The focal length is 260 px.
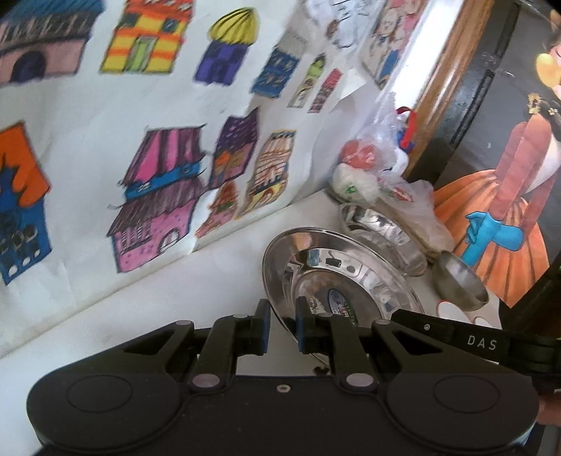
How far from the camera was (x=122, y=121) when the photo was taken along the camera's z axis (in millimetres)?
103

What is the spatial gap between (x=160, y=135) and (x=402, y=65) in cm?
60.5

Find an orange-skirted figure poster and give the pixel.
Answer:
(508, 196)

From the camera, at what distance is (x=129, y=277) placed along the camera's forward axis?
18.0cm

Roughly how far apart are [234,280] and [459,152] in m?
0.837

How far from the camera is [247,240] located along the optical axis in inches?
11.37

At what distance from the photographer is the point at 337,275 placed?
234mm

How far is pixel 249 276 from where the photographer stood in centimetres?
24.9

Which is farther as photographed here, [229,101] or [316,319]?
[229,101]

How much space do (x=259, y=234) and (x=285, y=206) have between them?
0.301ft

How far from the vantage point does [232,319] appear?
3.85 inches

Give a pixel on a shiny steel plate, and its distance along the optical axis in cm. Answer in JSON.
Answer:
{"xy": [336, 274], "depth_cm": 23.5}

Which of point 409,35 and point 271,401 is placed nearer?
point 271,401

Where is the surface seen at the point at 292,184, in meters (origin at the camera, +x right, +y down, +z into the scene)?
(0.013, -0.075, 0.339)

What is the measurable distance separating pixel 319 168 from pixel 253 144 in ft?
0.773

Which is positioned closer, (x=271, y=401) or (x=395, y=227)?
(x=271, y=401)

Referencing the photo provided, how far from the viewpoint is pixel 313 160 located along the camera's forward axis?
0.394m

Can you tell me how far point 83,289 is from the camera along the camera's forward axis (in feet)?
0.457

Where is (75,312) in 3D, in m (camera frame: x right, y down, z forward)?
(-0.147, 0.050, 0.138)
